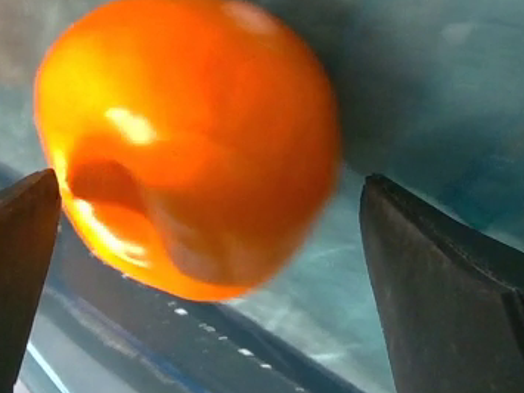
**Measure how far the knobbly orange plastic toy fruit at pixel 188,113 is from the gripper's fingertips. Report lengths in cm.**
3.6 cm

